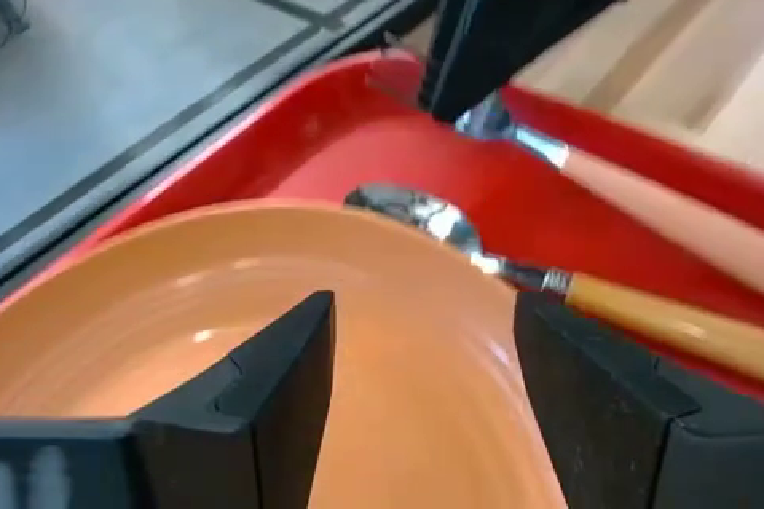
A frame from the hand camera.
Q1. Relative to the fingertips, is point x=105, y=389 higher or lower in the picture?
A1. Lower

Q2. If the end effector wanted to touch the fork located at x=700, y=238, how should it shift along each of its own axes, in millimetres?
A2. right by 117, down by 20 and forward by 97

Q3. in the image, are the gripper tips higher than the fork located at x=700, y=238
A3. No

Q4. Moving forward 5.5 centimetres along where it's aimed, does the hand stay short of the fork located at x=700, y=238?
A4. Yes

